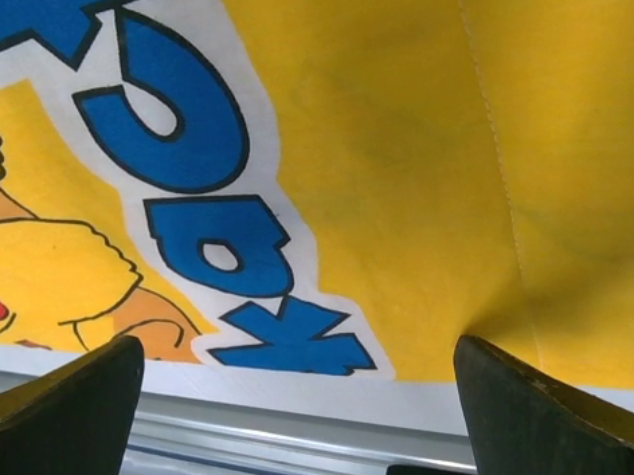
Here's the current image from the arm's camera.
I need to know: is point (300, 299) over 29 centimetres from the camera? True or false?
false
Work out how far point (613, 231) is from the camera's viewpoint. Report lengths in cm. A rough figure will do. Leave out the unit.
11
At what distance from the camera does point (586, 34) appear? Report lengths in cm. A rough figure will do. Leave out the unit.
8
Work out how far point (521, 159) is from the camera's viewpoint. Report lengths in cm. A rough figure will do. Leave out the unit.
10
